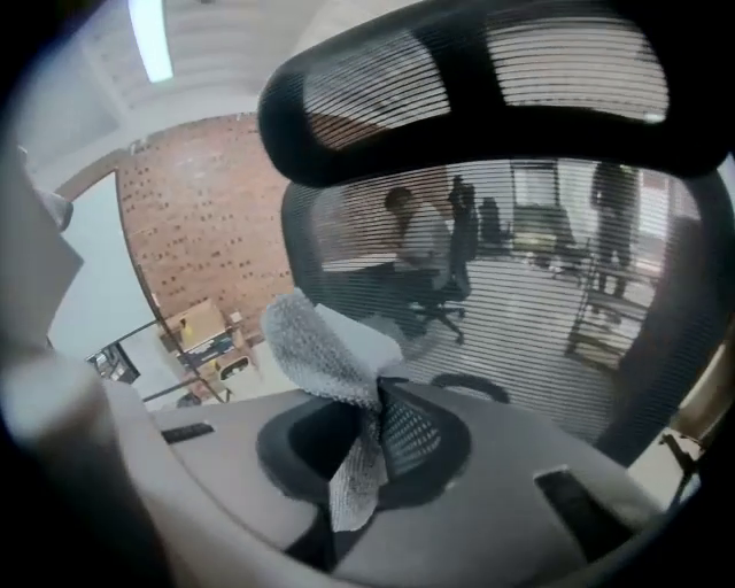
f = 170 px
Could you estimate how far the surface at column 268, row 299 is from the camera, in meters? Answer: 1.68 meters.
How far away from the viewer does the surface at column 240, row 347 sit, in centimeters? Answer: 119 centimeters.
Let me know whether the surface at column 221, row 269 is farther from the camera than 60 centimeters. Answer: Yes.
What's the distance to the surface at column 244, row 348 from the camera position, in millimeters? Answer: 1218 millimeters.
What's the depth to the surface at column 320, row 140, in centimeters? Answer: 12 centimeters.
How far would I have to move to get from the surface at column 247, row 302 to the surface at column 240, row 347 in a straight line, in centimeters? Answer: 53 centimeters.
